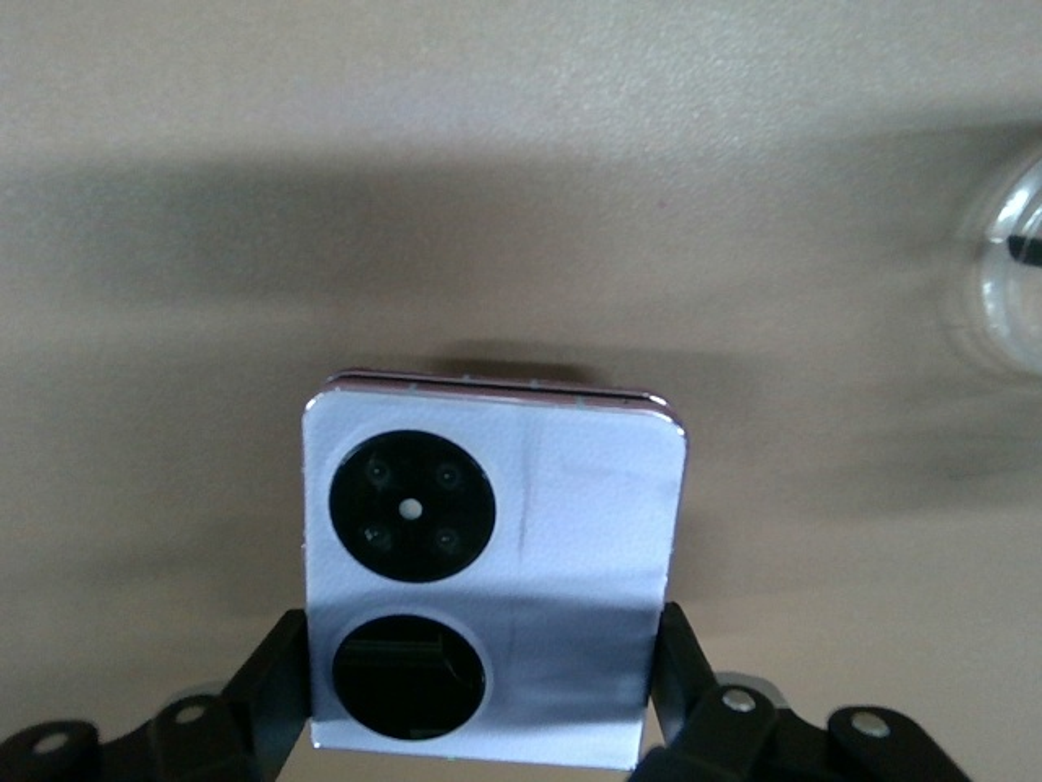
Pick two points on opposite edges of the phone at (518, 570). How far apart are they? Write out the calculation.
True size ≈ 7.0 cm
Edges: (305, 556), (664, 581)
Size in the image = √((664 − 305)² + (581 − 556)²) = 360 px
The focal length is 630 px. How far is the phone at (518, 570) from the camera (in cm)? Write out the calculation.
Distance = focal length × true size / size in the image = 630 × 7.0 / 360 = 12.2 cm
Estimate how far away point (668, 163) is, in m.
0.131
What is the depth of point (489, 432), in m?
0.114
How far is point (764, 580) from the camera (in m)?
0.169
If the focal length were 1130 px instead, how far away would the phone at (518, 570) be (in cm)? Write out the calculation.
Distance = focal length × true size / size in the image = 1130 × 7.0 / 360 = 22.0 cm
